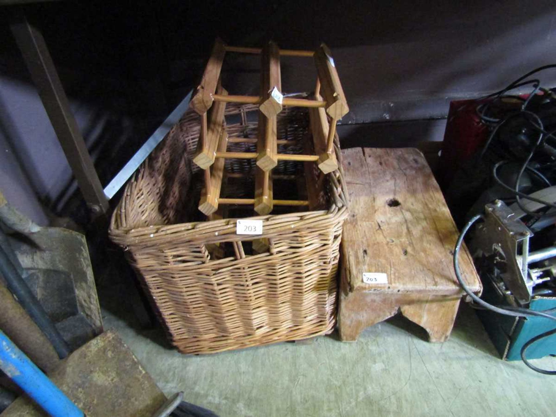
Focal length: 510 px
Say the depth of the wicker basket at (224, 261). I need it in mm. The depth is 902 millimetres.
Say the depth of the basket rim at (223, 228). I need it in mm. The depth is 851 millimetres.
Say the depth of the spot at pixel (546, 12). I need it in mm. The depth is 1345 millimetres.
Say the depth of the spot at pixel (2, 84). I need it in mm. The depth is 988 millimetres.
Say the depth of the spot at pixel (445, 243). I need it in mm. The depth is 1006 millimetres.
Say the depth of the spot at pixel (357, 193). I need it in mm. The depth is 1130 millimetres.
